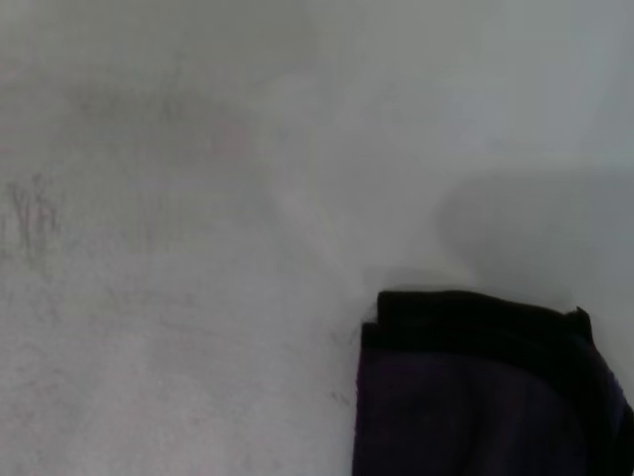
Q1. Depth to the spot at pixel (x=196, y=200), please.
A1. It's about 237 millimeters away.

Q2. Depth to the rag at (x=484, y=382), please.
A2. It's about 240 millimeters away.

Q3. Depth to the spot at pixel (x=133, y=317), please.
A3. It's about 228 millimeters away.

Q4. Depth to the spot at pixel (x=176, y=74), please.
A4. It's about 242 millimeters away.

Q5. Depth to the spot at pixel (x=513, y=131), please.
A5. It's about 260 millimeters away.

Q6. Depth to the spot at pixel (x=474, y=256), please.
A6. It's about 250 millimeters away.

